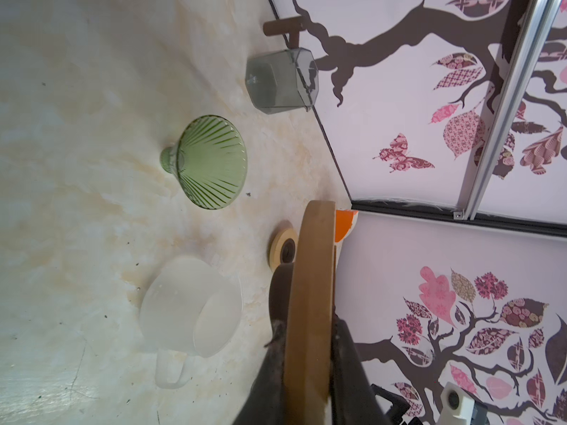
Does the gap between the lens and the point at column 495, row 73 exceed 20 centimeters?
Yes
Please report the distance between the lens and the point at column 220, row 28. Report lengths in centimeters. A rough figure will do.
34 centimeters
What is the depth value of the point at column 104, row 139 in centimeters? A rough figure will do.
25 centimeters
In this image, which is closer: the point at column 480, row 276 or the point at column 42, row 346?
The point at column 42, row 346
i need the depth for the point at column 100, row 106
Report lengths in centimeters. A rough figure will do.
25 centimeters
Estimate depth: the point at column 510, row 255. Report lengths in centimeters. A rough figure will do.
71 centimeters
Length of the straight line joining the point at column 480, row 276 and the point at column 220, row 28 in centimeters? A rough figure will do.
95 centimeters
